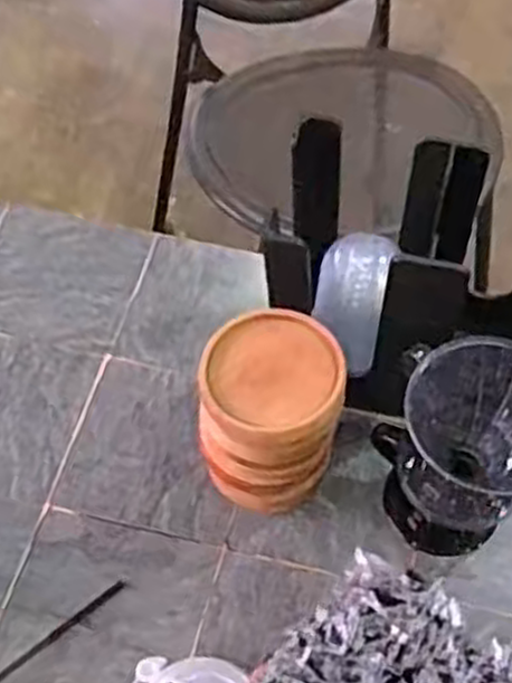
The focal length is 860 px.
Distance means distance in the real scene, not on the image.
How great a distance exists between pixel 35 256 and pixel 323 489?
0.369 meters

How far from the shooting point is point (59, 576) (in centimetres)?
66.6

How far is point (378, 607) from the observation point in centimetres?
42.5

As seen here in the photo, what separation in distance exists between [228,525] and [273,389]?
16.0 centimetres

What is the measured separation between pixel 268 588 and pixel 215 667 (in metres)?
0.083

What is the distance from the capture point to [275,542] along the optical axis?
67.7 centimetres

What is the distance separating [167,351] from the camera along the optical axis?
31.22 inches

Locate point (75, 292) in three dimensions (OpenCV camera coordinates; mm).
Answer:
(-167, -41, 838)

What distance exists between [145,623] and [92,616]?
0.136 feet

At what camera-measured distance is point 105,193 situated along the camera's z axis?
2358 millimetres

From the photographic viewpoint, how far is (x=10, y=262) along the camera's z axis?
2.835 ft

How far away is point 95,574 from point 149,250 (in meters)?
0.334

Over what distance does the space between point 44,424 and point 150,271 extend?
7.35 inches

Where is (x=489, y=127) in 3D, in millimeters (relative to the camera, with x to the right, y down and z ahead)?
(322, -287, 1214)

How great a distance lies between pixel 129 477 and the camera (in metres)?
0.716

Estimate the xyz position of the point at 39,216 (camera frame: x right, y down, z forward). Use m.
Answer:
(-0.214, -0.119, 0.908)

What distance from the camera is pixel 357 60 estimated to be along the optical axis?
4.723 feet

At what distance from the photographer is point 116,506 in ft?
2.299
